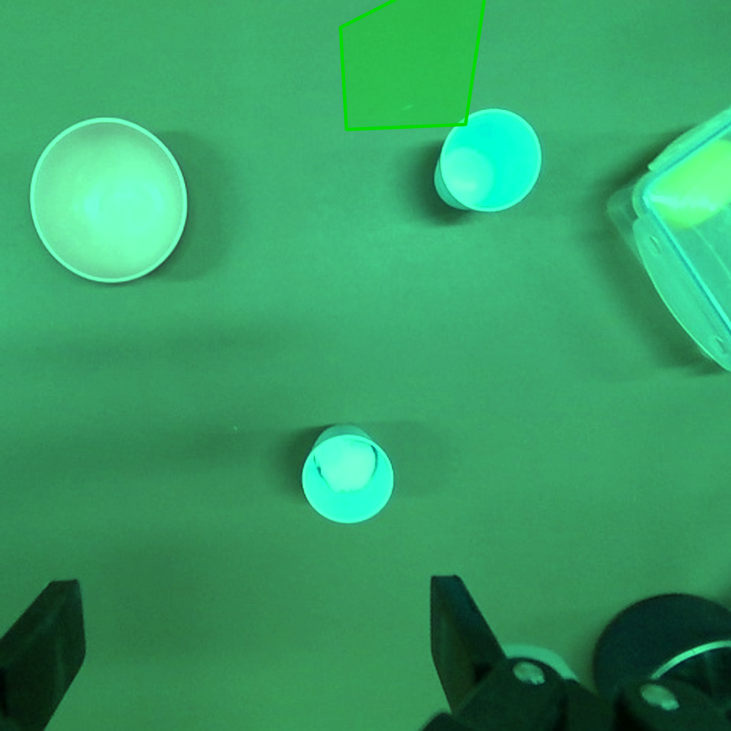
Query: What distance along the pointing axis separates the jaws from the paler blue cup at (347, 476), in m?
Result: The fingertips would come level with the paler blue cup at (347, 476) after a forward move of 0.385 m.
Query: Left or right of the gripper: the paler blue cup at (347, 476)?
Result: From the hand's current position, the paler blue cup at (347, 476) is to the right.
